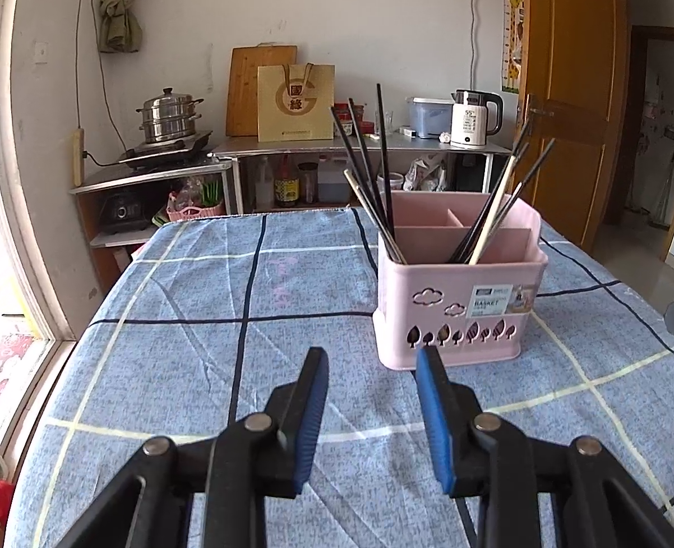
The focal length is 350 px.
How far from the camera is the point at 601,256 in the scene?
1.971m

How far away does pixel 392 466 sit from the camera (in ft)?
0.719

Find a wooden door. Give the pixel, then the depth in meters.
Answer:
(566, 79), 1.099 meters

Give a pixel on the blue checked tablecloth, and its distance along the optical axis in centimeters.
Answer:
(207, 342), 33.9 centimeters

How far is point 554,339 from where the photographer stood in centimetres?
32.0

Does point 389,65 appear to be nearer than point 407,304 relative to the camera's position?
No

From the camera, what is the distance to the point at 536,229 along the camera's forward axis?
0.920ft

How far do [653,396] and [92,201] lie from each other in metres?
1.758

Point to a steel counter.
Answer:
(353, 149)

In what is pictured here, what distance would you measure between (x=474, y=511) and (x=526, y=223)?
0.259 meters

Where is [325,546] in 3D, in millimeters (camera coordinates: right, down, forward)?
(-12, 172, 168)

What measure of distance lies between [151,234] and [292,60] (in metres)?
0.978

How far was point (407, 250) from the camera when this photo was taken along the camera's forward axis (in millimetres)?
298

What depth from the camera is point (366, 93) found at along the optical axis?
58.59 inches

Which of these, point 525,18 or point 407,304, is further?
point 525,18

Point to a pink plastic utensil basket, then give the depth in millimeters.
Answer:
(460, 303), 276 millimeters

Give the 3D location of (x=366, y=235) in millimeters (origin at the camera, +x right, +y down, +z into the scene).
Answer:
(47, -62, 547)

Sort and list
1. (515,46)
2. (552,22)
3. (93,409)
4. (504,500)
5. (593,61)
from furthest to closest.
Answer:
(515,46), (593,61), (552,22), (93,409), (504,500)

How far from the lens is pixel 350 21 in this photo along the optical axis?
1.305 meters

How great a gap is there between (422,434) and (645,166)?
12.609 ft

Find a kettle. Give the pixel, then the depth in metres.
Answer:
[474,118], 1.157 metres

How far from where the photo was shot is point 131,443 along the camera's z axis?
0.227 meters
